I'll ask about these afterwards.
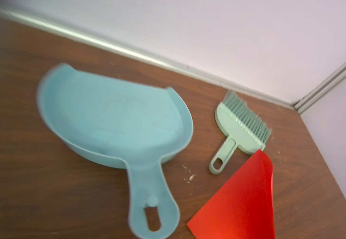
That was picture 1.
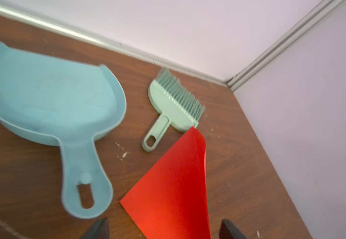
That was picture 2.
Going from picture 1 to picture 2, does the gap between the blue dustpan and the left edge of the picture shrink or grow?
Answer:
shrink
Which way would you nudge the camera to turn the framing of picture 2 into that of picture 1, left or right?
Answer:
left
